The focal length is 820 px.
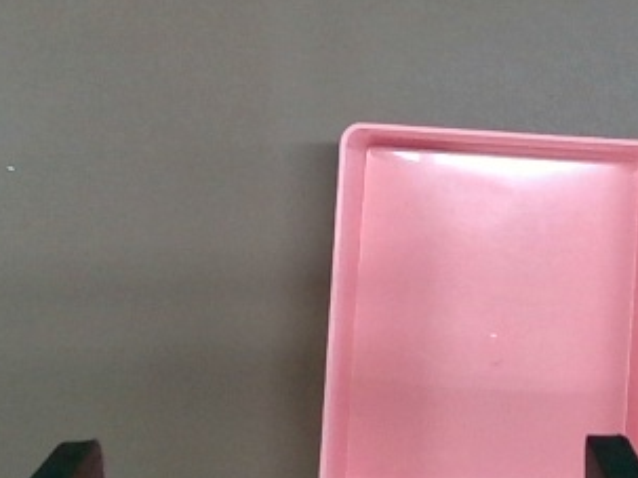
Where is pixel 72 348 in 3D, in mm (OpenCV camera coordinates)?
(-196, 86, 689)

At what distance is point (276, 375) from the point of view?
0.669m

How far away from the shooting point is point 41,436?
69.9 centimetres

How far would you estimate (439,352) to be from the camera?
25.68 inches

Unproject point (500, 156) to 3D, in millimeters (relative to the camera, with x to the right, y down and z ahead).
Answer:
(143, -65, 631)

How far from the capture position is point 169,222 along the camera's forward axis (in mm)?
669

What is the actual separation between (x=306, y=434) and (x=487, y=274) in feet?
0.630

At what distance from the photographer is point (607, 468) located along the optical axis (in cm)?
13.5

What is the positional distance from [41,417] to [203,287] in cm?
17.0

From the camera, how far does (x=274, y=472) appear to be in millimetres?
676

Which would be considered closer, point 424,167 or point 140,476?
point 424,167

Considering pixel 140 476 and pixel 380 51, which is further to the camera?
pixel 140 476

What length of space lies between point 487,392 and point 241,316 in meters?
0.204

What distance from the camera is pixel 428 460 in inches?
26.07

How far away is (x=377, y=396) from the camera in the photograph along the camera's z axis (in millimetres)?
662

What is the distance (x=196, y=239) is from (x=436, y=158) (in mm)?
202

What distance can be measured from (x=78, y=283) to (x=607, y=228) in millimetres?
424

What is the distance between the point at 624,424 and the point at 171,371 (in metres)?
0.362

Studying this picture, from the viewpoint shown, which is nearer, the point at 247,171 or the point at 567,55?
the point at 567,55

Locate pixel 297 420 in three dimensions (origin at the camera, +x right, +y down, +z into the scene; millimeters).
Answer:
(-15, 142, 670)

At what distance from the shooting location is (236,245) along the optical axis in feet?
2.176
